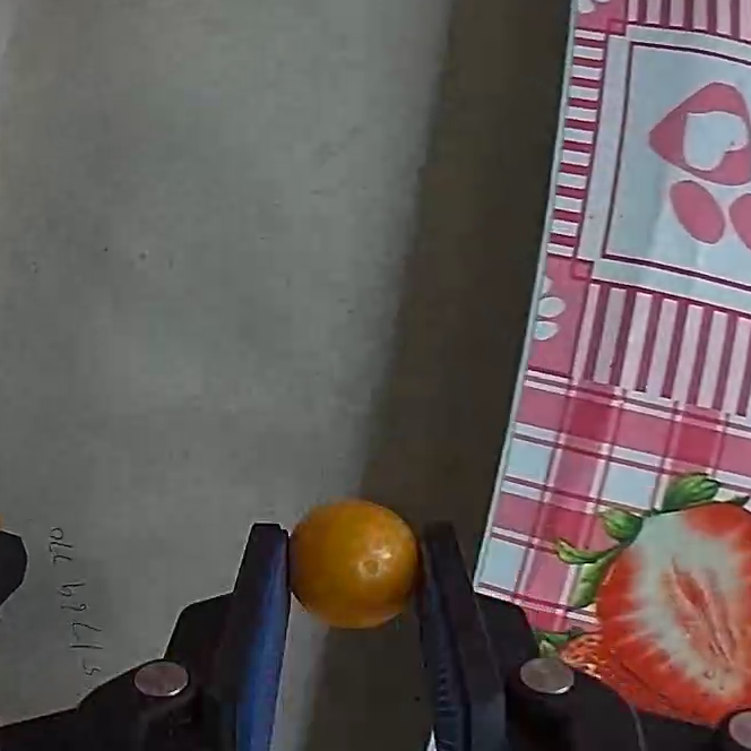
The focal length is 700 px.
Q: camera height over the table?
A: 17.1 cm
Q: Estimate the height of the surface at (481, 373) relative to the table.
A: 0.0 cm
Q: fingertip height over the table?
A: 4.6 cm
